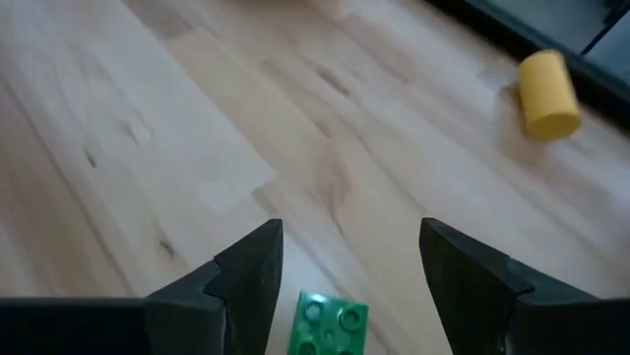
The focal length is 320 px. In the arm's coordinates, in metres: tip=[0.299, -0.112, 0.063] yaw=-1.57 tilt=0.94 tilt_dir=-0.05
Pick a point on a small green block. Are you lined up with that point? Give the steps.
Small green block: at (331, 319)
Going straight down, the gripper lands at: (331, 285)
Gap right in the picture ≈ -0.003 m
Gap up in the picture ≈ -0.019 m
Picture right, in the arm's axes = (cos(yaw), sin(yaw)) = (cos(-1.57), sin(-1.57)) = (0.001, -1.000)
Picture up, in the arm's axes = (-sin(yaw), cos(yaw)) = (1.000, 0.001)
Move = gap right × picture right + gap up × picture up = -0.003 × (0.001, -1.000) + (-0.019) × (1.000, 0.001) = (-0.019, 0.003) m
New position = tip + move = (0.299, -0.112) + (-0.019, 0.003) = (0.280, -0.109) m
Length of the move = √((-0.019)² + 0.003²) = 0.019 m
Lined up (within 0.02 m)? 0.019 < 0.02, so yes
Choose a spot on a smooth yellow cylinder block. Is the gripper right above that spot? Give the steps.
Smooth yellow cylinder block: at (545, 87)
Going straight down, the gripper lands at: (331, 285)
Gap right in the picture ≈ 0.150 m
Gap up in the picture ≈ 0.133 m
Picture right, in the arm's axes = (cos(yaw), sin(yaw)) = (cos(-1.57), sin(-1.57)) = (0.001, -1.000)
Picture up, in the arm's axes = (-sin(yaw), cos(yaw)) = (1.000, 0.001)
Move = gap right × picture right + gap up × picture up = 0.150 × (0.001, -1.000) + 0.133 × (1.000, 0.001) = (0.133, -0.150) m
New position = tip + move = (0.299, -0.112) + (0.133, -0.150) = (0.432, -0.262) m
Length of the move = √(0.133² + (-0.150)²) = 0.200 m
Lined up (within 0.02 m)? 0.200 ≥ 0.02, so no
